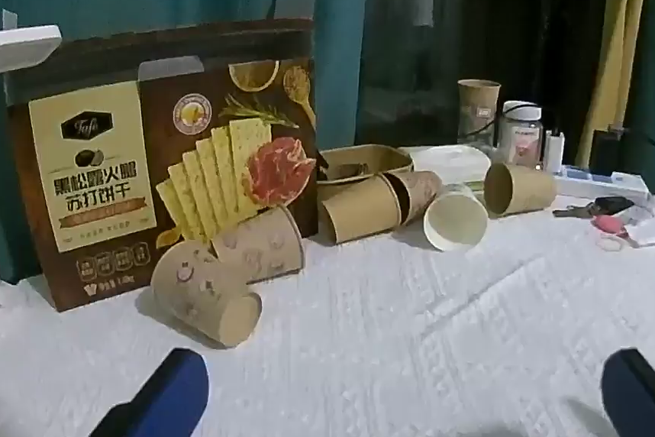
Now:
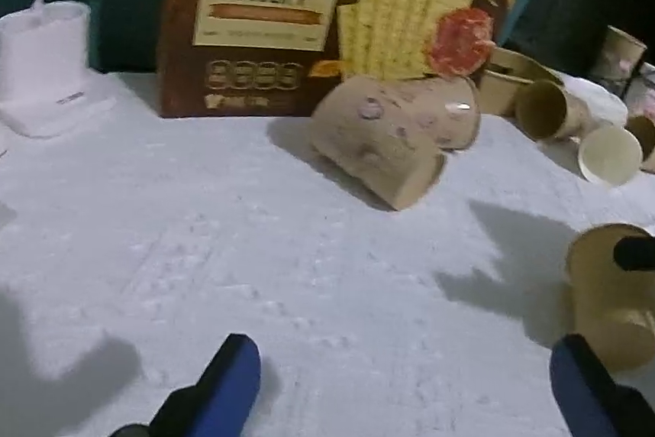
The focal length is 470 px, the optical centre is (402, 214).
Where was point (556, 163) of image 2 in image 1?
[408, 245]
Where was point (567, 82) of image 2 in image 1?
[417, 156]
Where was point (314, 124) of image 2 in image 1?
[159, 291]
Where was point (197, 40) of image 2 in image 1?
[60, 248]
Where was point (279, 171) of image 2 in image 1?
[142, 336]
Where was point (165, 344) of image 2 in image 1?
out of view
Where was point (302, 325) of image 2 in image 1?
out of view
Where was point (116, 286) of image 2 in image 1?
out of view
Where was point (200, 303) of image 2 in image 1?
out of view
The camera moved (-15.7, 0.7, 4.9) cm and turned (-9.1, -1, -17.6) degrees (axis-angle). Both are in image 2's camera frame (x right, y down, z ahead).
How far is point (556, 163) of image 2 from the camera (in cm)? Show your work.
In image 1: (408, 245)
Lens distortion: too large to triangulate
Depth by eye ≈ 51.8 cm
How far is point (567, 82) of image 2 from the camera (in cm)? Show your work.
In image 1: (417, 156)
Lens distortion: too large to triangulate
Depth by eye ≈ 61.2 cm
